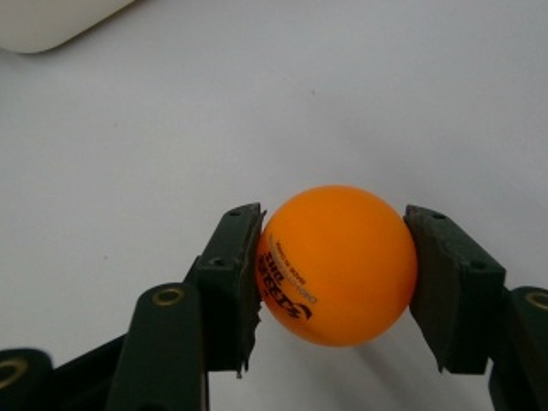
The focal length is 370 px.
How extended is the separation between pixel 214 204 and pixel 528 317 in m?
0.132

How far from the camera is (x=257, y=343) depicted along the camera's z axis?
0.466 ft

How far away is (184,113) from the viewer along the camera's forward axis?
197mm

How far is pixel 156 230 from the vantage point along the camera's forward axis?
6.69 inches

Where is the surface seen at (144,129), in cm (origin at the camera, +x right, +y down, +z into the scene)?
(-6.7, -3.9, 19.6)

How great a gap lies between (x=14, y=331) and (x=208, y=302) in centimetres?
13.5

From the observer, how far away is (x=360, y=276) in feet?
0.236

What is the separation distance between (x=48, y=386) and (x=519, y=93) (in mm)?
205

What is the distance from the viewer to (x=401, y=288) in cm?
7.8

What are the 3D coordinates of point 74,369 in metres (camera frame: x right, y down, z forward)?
(-0.032, 0.027, 0.062)

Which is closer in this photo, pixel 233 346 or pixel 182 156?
pixel 233 346

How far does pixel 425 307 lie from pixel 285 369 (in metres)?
0.073

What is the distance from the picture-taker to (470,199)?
0.501 ft

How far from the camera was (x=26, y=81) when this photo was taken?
0.226 meters

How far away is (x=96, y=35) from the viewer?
0.235 meters

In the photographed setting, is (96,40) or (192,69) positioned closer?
(192,69)

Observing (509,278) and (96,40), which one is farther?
(96,40)
